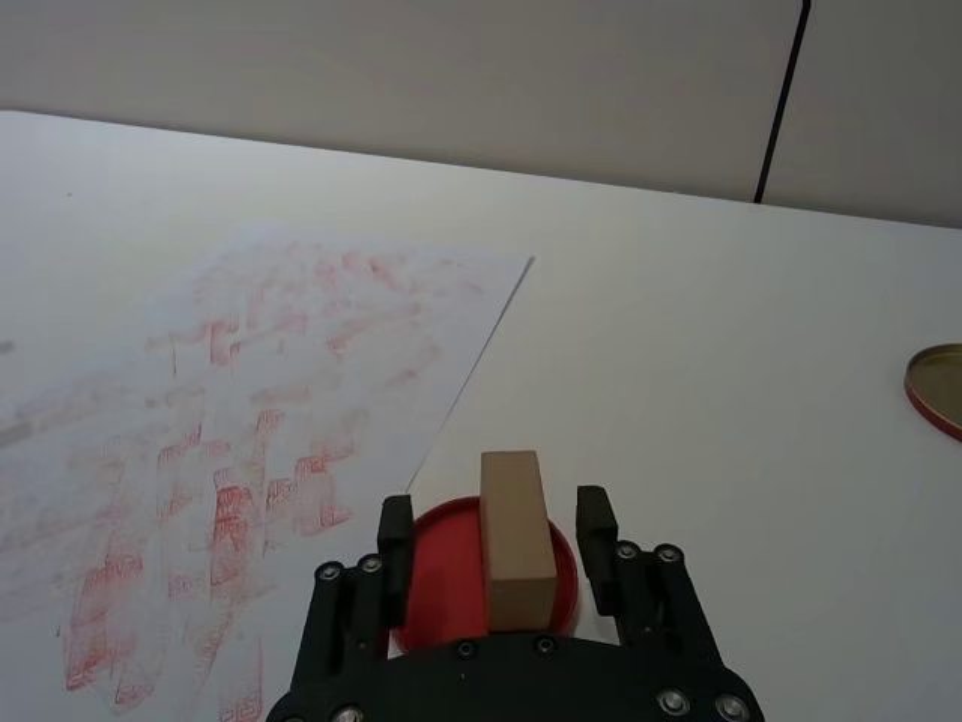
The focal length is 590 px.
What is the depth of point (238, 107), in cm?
52.5
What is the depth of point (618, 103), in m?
0.39
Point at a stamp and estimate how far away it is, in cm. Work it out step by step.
Location: (516, 536)
Edges: (483, 543), (550, 537)
Apparent size = √((550 - 483)² + (543 - 537)²) = 67 px
True size ≈ 1.8 cm
Distance = focal length · true size / apparent size = 590 · 1.8 / 67 = 15.9 cm
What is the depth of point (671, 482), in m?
0.23
